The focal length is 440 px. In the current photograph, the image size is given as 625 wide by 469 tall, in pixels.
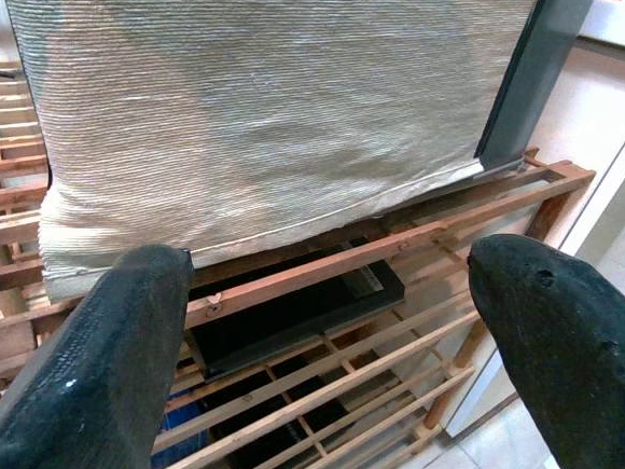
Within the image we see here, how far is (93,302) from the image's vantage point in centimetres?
6.7

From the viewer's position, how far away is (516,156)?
42.8 centimetres

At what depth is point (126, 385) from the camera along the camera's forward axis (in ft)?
0.205

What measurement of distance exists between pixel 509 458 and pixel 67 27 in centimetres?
100.9

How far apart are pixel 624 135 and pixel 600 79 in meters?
0.066

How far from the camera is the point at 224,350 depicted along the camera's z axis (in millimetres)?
425

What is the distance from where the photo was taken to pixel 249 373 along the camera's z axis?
17.93 inches

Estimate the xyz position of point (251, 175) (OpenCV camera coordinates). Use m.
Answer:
(-0.034, -0.033, 0.239)

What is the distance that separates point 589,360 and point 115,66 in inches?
7.32

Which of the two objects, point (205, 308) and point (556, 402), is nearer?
point (556, 402)

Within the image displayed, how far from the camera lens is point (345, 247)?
33.6cm

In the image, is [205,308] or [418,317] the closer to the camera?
[205,308]

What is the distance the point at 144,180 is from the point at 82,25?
0.072 m

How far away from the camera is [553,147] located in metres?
0.530

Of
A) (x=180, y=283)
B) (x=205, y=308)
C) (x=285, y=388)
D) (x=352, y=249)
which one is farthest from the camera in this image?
(x=285, y=388)

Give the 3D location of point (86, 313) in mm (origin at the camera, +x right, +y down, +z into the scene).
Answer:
(-34, 12, 64)

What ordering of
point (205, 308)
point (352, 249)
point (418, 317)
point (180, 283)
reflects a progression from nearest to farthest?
point (180, 283), point (205, 308), point (352, 249), point (418, 317)

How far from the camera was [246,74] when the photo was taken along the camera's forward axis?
205mm

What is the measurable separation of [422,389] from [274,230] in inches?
22.24

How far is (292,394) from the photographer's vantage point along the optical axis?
0.460 m

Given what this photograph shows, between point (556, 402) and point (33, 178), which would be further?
point (33, 178)

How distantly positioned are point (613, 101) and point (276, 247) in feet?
1.405

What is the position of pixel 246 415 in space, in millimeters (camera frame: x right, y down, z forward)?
(-66, 178, 423)
